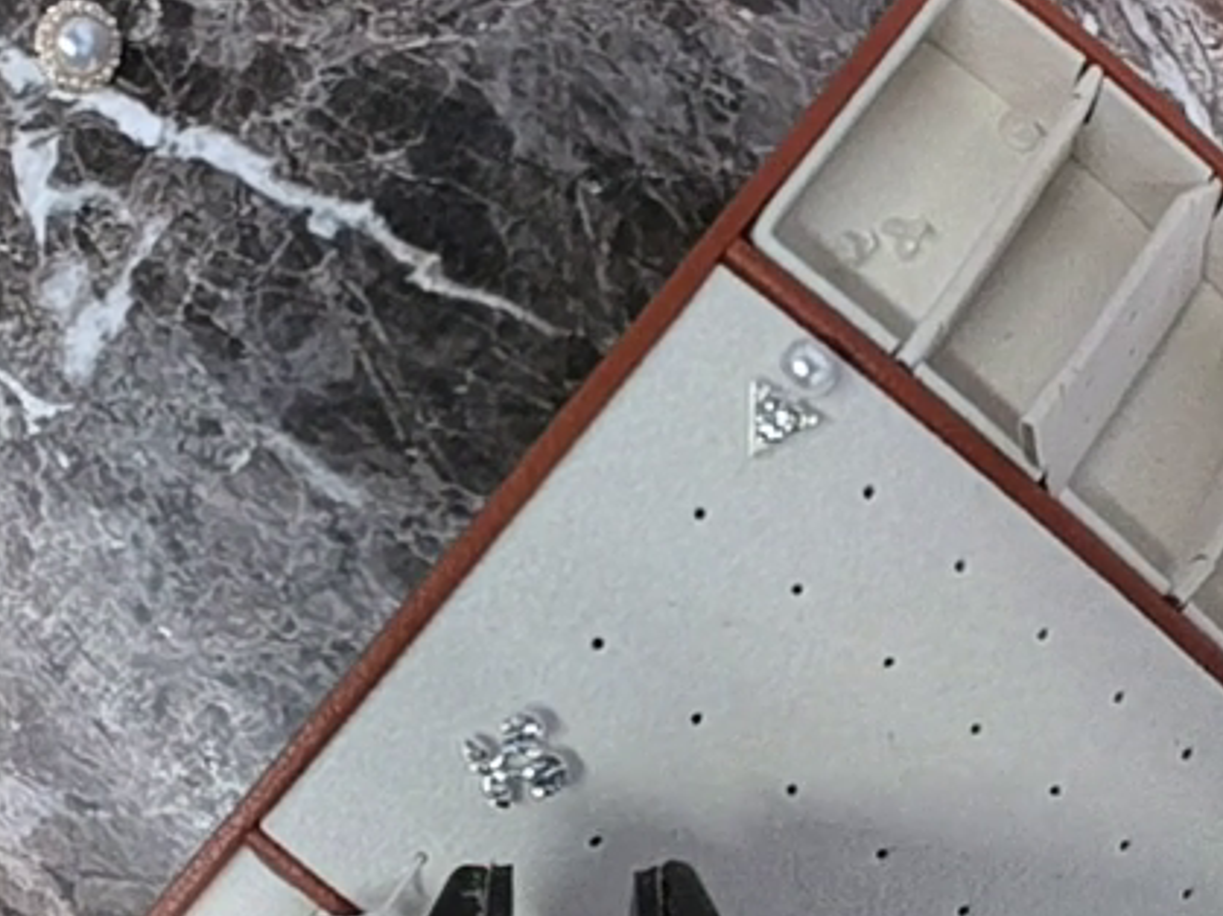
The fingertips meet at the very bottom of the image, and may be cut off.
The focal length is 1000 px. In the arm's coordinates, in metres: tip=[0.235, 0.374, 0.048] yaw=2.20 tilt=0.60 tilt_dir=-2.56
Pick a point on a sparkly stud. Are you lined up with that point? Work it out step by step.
Sparkly stud: pixel (80, 39)
Spot straight below the gripper: (565, 818)
Offset right in the image: about -0.074 m
Offset up in the image: about 0.114 m
Image right, in the arm's axes = (cos(yaw), sin(yaw)) = (cos(2.20), sin(2.20)) = (-0.589, 0.808)
Image up, in the arm's axes = (-sin(yaw), cos(yaw)) = (-0.808, -0.589)
Move = offset right * image right + offset up * image up = -0.074 * (-0.589, 0.808) + 0.114 * (-0.808, -0.589) = (-0.049, -0.127) m
Target = tip + move = (0.235, 0.374) + (-0.049, -0.127) = (0.186, 0.247) m
Distance to move = sqrt((-0.049)^2 + (-0.127)^2) = 0.136 m
Lined up (within 0.02 m)? 0.136 >= 0.02, so no
